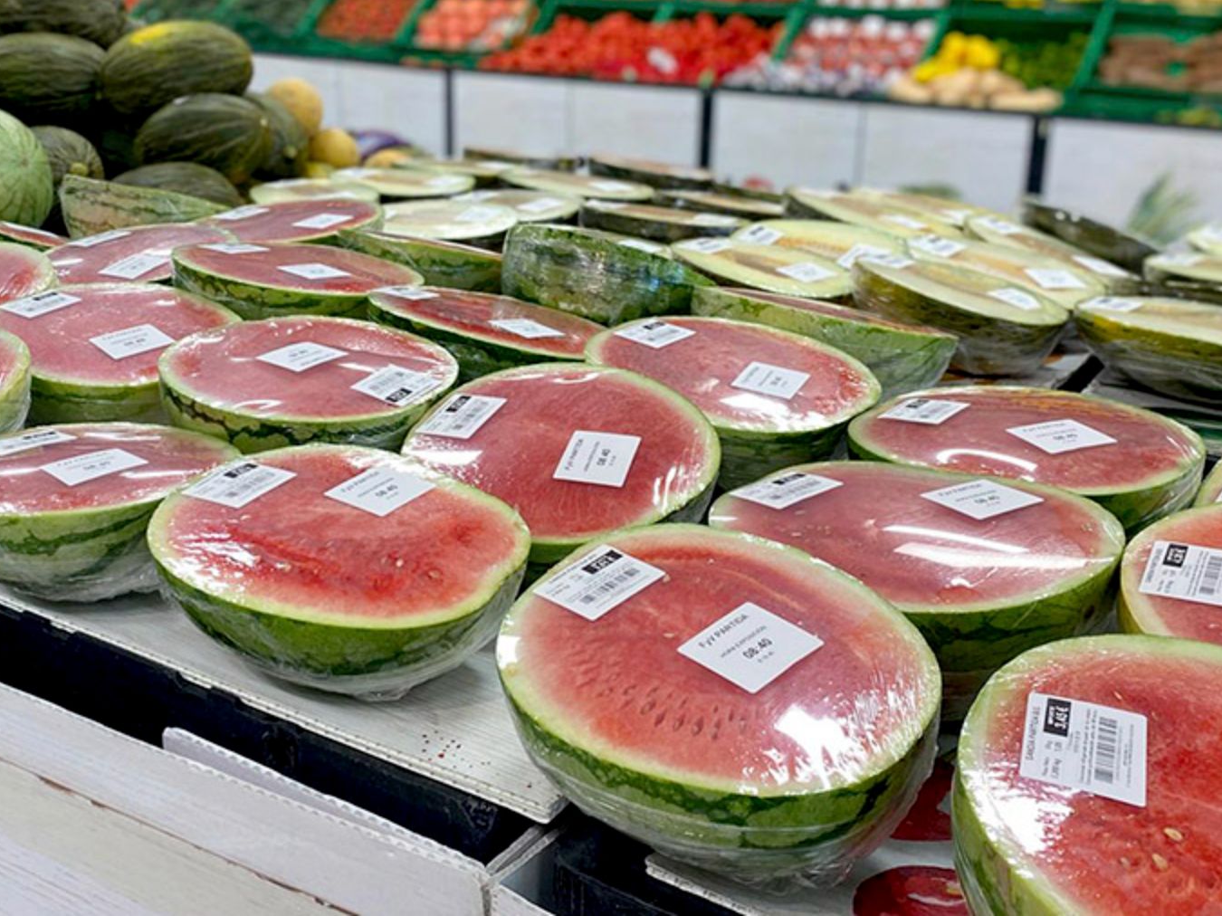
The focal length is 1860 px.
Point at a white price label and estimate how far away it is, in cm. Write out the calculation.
Location: (750, 646)
Endpoints: (679, 649), (820, 643)
Span in the image = sqrt((820 - 679)^2 + (649 - 643)^2) = 141 px
True span: about 8.0 cm
Depth = focal length * true span / span in the image = 1860 * 8.0 / 141 = 105.5 cm
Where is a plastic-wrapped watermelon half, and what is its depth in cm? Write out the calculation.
Location: (722, 701)
Endpoints: (508, 616), (924, 777)
Span in the image = sqrt((924 - 508)^2 + (777 - 616)^2) = 446 px
True span: about 24.6 cm
Depth = focal length * true span / span in the image = 1860 * 24.6 / 446 = 102.6 cm
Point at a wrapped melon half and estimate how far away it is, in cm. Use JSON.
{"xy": [1198, 348], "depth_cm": 166.8}
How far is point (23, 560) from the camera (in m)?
1.25
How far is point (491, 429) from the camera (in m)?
1.35
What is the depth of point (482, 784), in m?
1.10
